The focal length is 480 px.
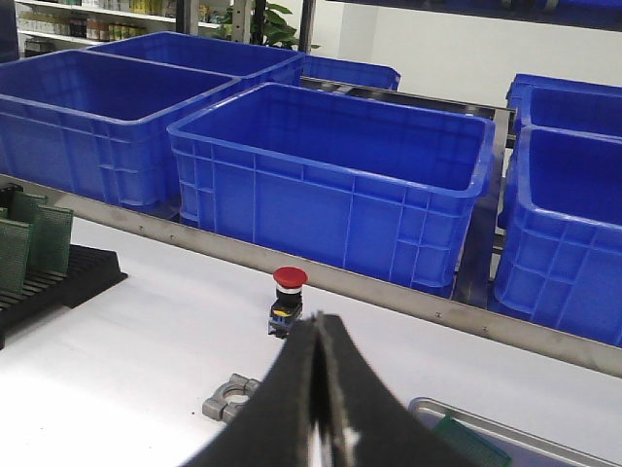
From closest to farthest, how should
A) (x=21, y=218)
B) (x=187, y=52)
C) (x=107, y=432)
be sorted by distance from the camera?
(x=107, y=432) < (x=21, y=218) < (x=187, y=52)

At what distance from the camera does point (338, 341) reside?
98mm

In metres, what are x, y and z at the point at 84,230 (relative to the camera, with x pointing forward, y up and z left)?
(0.756, -0.012, 0.351)

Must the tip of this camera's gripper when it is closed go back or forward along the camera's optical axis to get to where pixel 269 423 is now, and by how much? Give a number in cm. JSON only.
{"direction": "back", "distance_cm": 4.5}

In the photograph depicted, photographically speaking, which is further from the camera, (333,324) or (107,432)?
(107,432)

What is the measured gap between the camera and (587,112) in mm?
1013

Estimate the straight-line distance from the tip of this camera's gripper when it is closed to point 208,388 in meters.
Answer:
0.39

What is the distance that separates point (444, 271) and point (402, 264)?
52 millimetres

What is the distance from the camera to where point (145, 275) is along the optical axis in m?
0.65

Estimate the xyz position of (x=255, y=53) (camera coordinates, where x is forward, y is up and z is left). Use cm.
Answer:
(123.2, 43.4, 13.6)

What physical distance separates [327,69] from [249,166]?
5.203 feet

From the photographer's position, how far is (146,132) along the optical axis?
2.313 ft

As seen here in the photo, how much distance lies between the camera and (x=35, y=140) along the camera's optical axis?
774 millimetres

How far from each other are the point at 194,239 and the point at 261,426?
67.3cm

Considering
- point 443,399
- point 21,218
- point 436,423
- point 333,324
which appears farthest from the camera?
point 21,218

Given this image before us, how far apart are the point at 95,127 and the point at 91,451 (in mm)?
476

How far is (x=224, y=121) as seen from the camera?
797 mm

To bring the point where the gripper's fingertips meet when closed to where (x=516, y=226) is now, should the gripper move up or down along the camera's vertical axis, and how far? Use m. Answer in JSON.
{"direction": "up", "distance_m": 0.027}

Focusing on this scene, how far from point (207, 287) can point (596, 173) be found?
0.63 m

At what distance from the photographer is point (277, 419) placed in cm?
7.3

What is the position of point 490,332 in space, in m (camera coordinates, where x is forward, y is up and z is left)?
(0.601, -0.137, -0.227)

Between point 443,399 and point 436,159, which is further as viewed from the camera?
point 436,159

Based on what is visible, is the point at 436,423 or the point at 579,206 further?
the point at 579,206

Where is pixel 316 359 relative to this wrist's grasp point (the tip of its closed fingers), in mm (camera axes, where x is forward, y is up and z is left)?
(-24, 6, 1)

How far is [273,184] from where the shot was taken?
63.8 cm

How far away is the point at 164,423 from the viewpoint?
0.42 meters

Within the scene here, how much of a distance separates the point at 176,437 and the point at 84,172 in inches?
19.85
